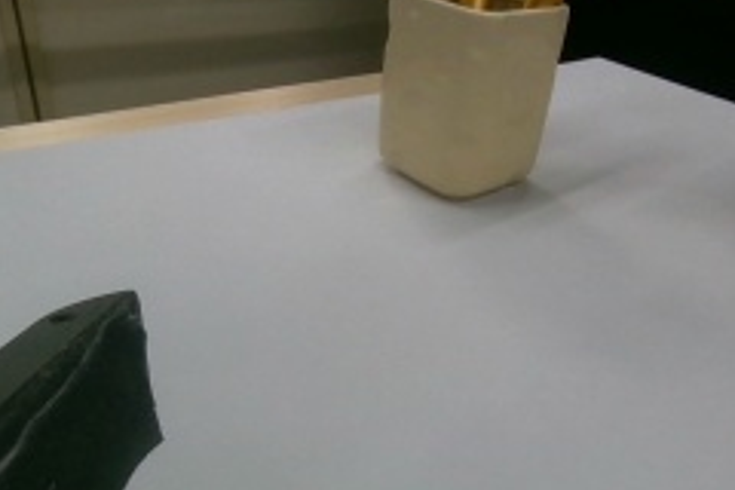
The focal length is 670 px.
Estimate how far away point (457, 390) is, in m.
0.256
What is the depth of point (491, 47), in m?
0.338
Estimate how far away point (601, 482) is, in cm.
22.4
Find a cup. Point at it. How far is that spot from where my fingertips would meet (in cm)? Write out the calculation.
Where the fingertips would meet: pixel (454, 311), depth ≈ 11.2 cm
Cup: pixel (470, 59), depth ≈ 34.2 cm
Forward = object depth − fingertip depth = 34.2 − 11.2 = 23.0 cm
Right of the fingertips ≈ 3.0 cm
Down from the fingertips ≈ -11.6 cm
Distance = √(forward² + right² + down²) = √(23.0² + 3.0² + (-11.6)²) = 25.9 cm
